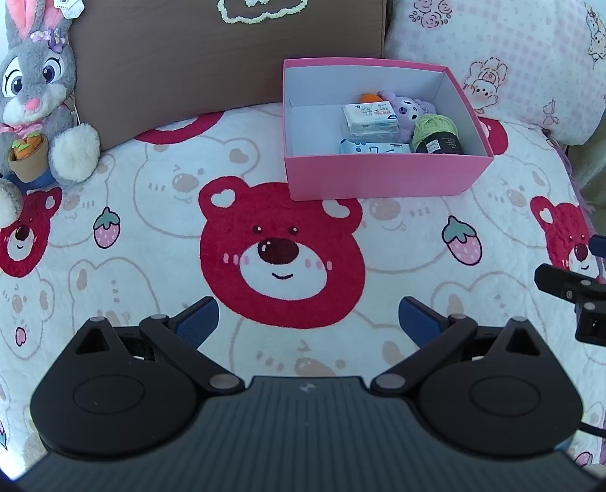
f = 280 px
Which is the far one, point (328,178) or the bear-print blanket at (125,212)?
the bear-print blanket at (125,212)
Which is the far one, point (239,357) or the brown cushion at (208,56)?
the brown cushion at (208,56)
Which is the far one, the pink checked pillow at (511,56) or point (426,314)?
the pink checked pillow at (511,56)
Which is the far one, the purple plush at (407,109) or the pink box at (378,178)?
the purple plush
